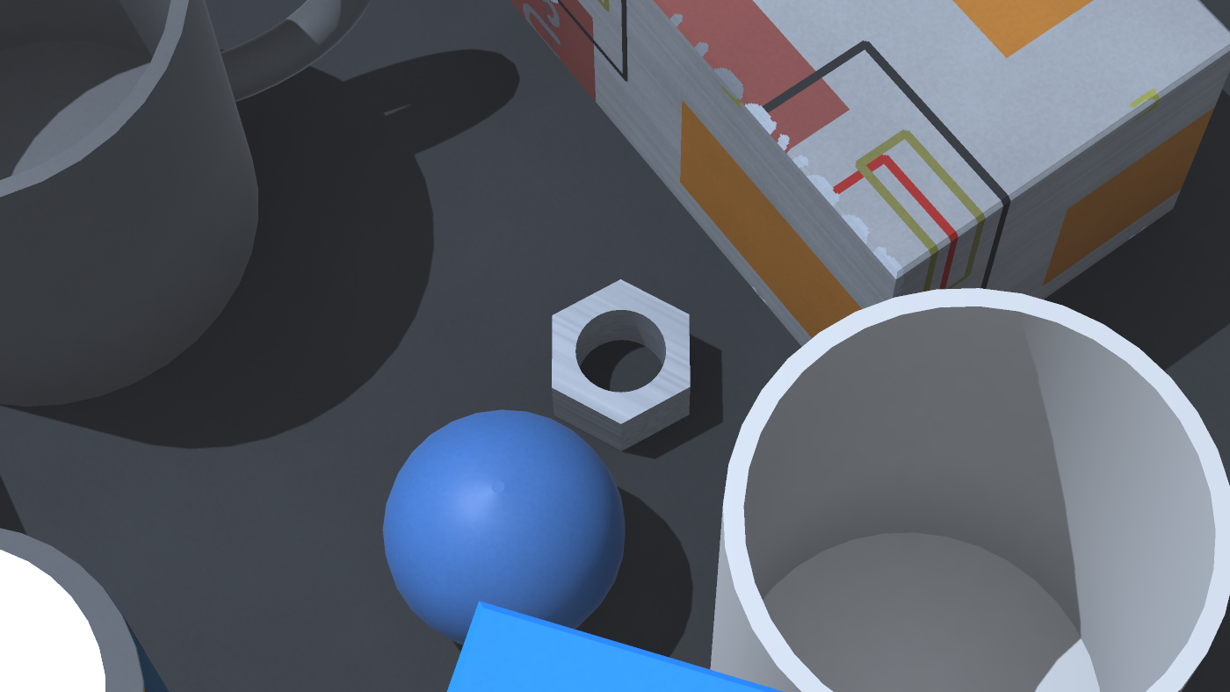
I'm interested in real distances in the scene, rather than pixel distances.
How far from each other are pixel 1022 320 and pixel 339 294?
16.1 centimetres

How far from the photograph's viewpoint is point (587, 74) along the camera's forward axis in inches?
19.63

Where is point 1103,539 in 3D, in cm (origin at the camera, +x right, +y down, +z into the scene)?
(8.2, 3.2, 41.8)

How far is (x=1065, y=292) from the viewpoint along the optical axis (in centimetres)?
48.7

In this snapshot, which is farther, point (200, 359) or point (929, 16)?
point (200, 359)

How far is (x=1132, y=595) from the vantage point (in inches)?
16.34

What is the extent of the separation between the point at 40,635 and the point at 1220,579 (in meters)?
0.16

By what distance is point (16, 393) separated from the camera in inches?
18.65

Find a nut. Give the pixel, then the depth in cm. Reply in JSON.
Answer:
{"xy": [616, 322], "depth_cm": 47.6}

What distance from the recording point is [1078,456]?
405mm

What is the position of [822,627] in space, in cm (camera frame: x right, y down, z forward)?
(3.8, 5.1, 45.5)

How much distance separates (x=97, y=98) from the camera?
1.648ft

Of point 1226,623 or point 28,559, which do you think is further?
point 1226,623

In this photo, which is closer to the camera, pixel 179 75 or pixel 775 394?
pixel 775 394

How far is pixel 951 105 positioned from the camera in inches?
16.96

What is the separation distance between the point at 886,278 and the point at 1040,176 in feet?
0.10

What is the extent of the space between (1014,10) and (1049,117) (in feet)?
0.07

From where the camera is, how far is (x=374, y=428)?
0.48 meters
